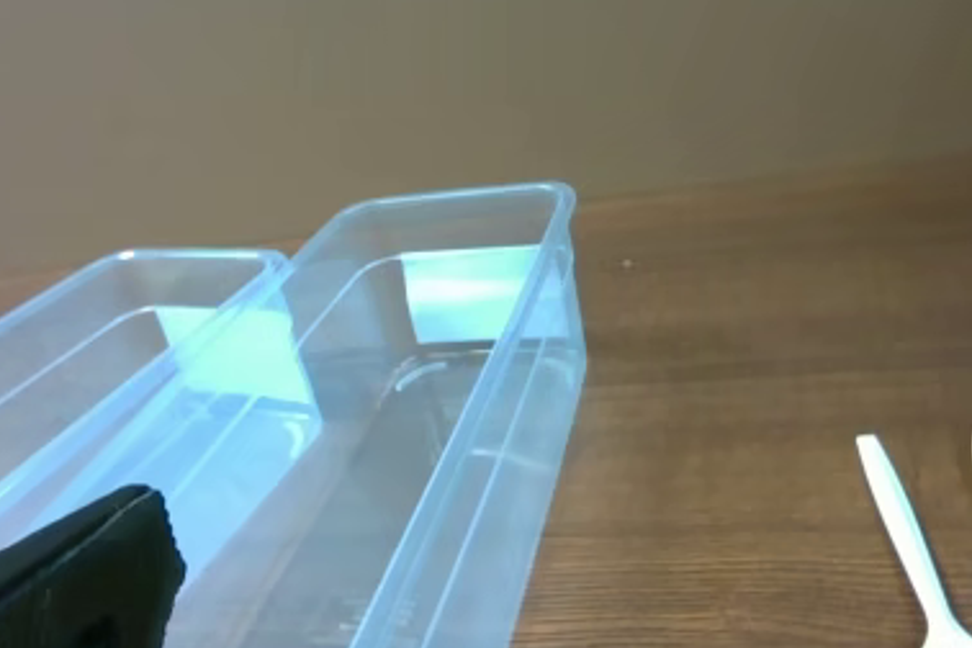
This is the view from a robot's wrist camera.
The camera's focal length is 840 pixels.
**Is 0.45 metres more than the distance from the fingertips to the pale handle at pixel 891,500? True or false?**
True

